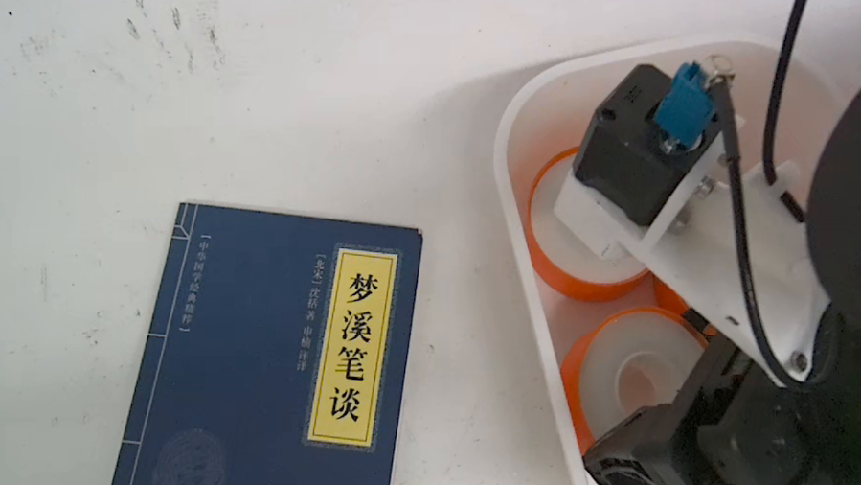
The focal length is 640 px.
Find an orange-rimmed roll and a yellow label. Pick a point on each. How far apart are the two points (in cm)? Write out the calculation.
Orange-rimmed roll: at (592, 278), depth ≈ 30.8 cm
Yellow label: at (343, 418), depth ≈ 30.3 cm
Difference in the image plane ≈ 13.3 cm
Depth difference = 30.8 − 30.3 = 0.5 cm
Straight-line distance = √(difference in the image plane² + depth difference²) = √(13.3² + 0.5²) = 13.3 cm
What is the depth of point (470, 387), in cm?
31.9
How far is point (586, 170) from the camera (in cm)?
19.7
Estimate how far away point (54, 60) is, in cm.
36.6
